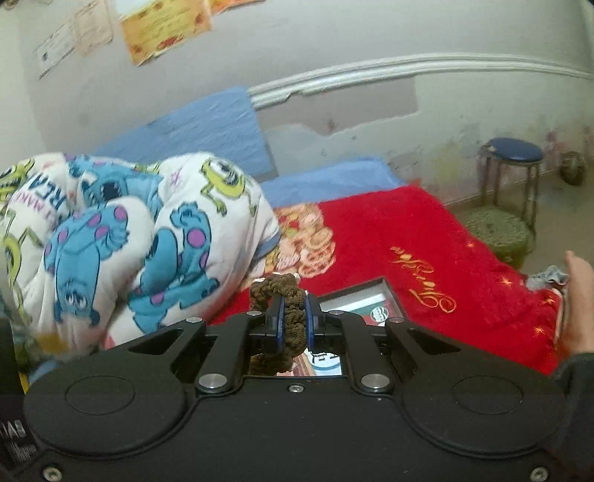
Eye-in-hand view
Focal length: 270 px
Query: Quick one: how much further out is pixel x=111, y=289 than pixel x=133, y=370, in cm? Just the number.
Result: 38.9
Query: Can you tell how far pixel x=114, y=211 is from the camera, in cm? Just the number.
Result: 49.0
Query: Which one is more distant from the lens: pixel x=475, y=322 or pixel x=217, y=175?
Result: pixel x=217, y=175
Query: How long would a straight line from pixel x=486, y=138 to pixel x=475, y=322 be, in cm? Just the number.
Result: 129.0
